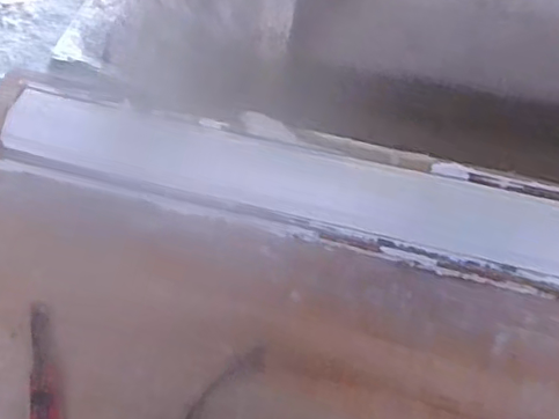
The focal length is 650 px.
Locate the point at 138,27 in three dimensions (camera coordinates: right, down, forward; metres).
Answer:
(-0.442, -0.566, 1.983)

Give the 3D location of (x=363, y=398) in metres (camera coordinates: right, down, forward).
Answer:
(0.077, 0.189, 0.686)

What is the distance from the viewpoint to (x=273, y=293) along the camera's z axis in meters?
0.708

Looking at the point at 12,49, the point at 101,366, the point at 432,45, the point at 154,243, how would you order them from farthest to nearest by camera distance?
the point at 432,45, the point at 12,49, the point at 154,243, the point at 101,366

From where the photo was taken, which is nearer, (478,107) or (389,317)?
(389,317)

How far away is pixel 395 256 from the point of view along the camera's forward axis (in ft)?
2.383

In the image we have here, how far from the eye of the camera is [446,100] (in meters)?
2.504

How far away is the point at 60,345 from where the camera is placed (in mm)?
635

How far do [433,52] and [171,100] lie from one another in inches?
38.68

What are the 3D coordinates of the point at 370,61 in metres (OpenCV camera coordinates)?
(0.299, -0.528, 2.488)

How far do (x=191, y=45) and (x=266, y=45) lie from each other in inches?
14.18

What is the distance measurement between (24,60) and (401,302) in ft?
5.137

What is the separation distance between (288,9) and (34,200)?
3.521 feet

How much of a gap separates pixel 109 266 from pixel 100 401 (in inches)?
5.68

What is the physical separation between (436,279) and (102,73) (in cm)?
142.0

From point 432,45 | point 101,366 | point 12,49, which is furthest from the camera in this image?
point 432,45

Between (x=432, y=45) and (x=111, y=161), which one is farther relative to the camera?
(x=432, y=45)

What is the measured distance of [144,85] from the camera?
1954mm

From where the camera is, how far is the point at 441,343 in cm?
73.3

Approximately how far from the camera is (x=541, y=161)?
250.1cm

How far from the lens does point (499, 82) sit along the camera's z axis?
244.3cm

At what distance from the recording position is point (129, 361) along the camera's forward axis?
2.123 ft

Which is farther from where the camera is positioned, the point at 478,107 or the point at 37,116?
the point at 478,107
